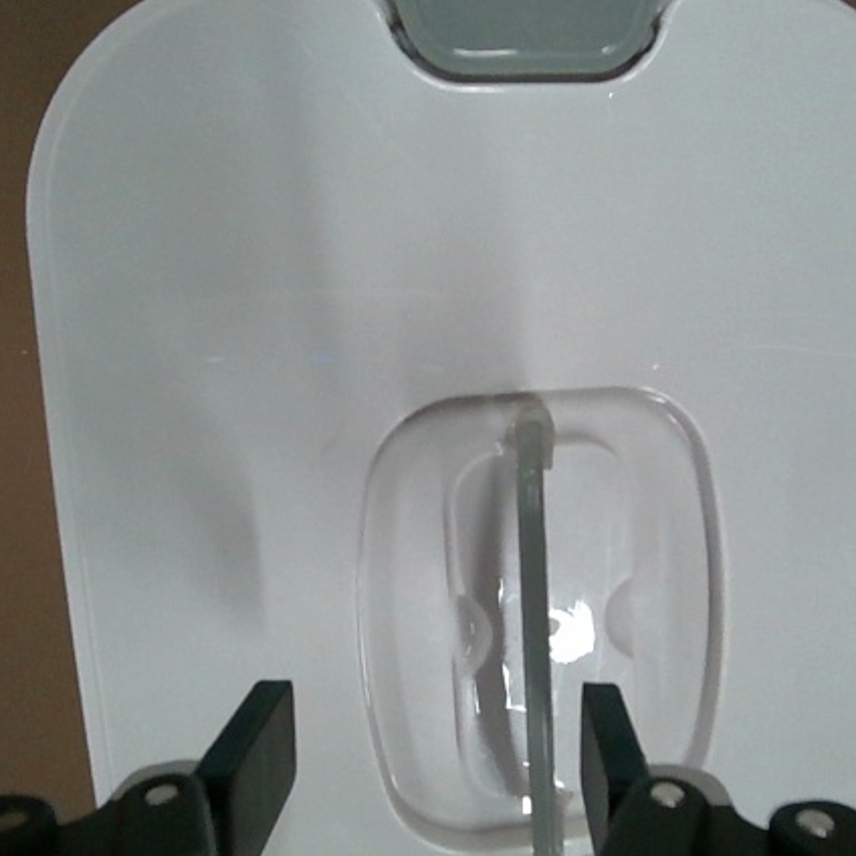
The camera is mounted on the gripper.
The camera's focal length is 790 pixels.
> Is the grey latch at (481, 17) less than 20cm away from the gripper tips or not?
Yes
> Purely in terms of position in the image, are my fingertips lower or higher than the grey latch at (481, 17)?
Lower
